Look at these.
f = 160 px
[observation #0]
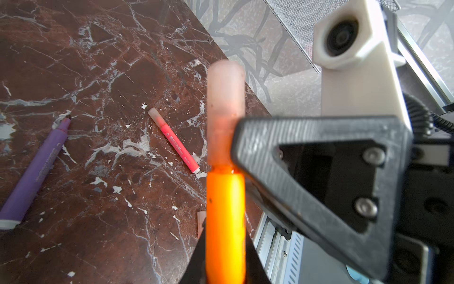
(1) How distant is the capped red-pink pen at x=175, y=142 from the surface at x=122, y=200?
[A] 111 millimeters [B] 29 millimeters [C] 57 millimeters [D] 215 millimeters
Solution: [A] 111 millimeters
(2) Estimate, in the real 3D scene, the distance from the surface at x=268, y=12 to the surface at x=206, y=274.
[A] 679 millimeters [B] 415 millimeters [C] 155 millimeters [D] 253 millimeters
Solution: [A] 679 millimeters
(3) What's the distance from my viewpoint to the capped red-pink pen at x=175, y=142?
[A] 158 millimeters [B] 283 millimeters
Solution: [B] 283 millimeters
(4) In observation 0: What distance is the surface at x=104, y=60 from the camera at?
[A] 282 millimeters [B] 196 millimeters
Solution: [A] 282 millimeters
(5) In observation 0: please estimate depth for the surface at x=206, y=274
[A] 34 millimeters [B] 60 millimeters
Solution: [B] 60 millimeters
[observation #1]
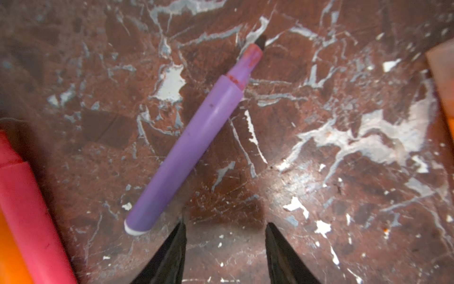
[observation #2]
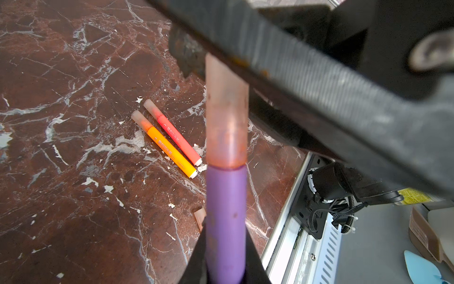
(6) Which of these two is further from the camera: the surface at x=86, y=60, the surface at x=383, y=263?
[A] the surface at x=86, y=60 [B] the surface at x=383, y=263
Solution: [B] the surface at x=383, y=263
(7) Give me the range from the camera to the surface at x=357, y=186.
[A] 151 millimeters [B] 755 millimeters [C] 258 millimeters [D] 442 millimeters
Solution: [C] 258 millimeters
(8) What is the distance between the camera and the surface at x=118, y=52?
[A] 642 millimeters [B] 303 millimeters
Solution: [B] 303 millimeters
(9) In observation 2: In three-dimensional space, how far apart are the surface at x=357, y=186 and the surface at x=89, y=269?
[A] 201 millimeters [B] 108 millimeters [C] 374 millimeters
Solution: [C] 374 millimeters
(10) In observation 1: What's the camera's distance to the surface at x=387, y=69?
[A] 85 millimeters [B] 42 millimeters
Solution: [A] 85 millimeters
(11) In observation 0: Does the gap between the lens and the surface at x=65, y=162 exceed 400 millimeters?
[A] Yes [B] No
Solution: [B] No
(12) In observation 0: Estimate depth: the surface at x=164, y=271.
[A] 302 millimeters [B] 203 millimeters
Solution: [B] 203 millimeters
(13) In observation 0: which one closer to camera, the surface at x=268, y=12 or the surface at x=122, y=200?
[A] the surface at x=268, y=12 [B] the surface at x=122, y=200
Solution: [B] the surface at x=122, y=200
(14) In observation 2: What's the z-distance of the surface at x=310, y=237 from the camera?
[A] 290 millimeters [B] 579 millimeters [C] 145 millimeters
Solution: [A] 290 millimeters
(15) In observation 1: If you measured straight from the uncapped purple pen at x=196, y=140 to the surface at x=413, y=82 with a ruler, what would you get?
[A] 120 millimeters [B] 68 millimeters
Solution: [A] 120 millimeters
